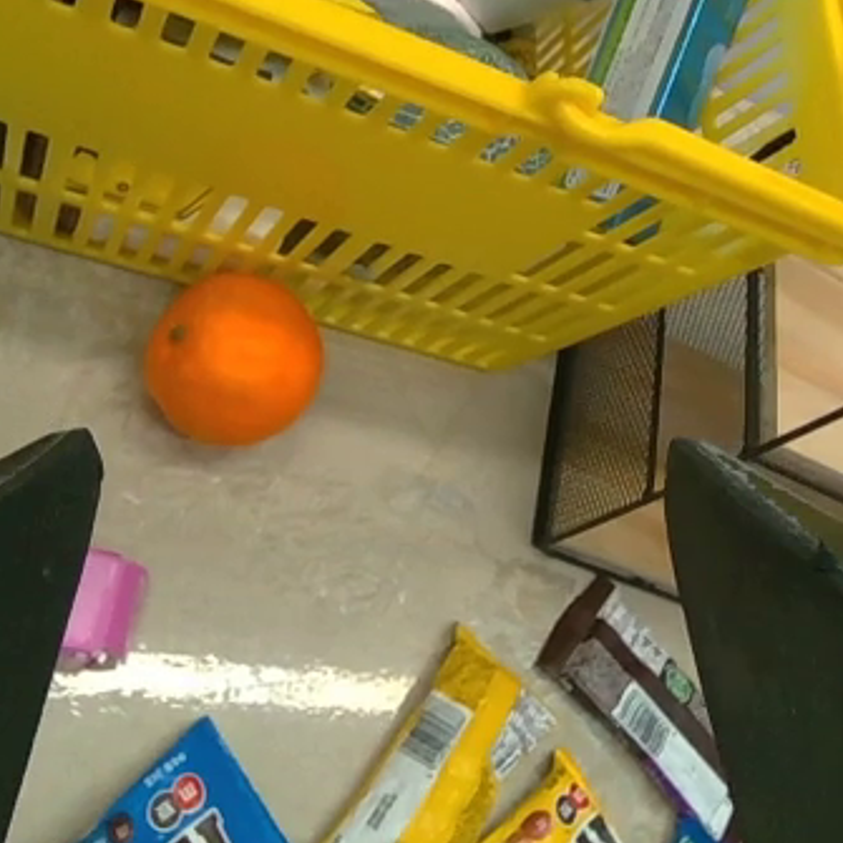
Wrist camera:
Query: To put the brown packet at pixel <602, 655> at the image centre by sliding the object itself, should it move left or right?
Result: left
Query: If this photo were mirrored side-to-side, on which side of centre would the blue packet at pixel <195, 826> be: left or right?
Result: right
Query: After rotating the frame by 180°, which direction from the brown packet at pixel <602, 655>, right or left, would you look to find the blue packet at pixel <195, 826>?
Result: right
